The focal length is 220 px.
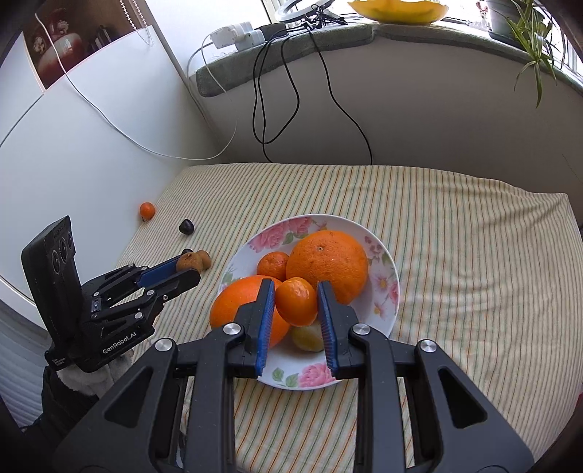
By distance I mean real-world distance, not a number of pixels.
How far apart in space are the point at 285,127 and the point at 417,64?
308 mm

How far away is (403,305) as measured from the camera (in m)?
0.189

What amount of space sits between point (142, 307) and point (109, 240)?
0.353 meters

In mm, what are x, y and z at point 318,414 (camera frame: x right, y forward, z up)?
(23, 150, -165)

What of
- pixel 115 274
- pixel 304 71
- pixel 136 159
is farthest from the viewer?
pixel 136 159

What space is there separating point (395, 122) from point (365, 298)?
34.2 centimetres

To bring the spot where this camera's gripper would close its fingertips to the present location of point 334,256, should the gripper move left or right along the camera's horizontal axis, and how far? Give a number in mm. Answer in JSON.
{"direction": "right", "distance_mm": 31}

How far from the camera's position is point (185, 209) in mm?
392

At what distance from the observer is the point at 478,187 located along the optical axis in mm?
223

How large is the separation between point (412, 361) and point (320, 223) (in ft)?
0.620

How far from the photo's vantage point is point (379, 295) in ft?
0.597

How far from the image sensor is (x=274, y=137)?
0.492m

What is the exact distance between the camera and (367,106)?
0.358 metres

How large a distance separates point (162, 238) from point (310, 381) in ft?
1.159

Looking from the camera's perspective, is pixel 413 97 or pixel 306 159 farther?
pixel 306 159

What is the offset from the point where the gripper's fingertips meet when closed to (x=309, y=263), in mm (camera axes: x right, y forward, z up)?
(12, 48, 10)

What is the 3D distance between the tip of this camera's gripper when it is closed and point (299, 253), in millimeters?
63

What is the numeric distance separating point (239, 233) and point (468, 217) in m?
0.306

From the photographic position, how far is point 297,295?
115 millimetres

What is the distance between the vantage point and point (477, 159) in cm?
32.9

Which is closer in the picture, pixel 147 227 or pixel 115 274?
pixel 115 274

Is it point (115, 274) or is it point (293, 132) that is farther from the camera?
point (293, 132)

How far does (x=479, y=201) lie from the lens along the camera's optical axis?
8.48 inches

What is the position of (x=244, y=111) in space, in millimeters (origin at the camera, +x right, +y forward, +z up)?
(-112, 461, 274)

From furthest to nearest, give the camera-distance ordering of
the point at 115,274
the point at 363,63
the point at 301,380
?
the point at 363,63
the point at 115,274
the point at 301,380

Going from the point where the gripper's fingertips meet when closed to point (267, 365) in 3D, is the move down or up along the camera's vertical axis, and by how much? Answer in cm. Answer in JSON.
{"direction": "down", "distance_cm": 8.3}

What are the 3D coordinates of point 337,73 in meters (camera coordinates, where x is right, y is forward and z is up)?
(0.080, 0.321, 0.278)
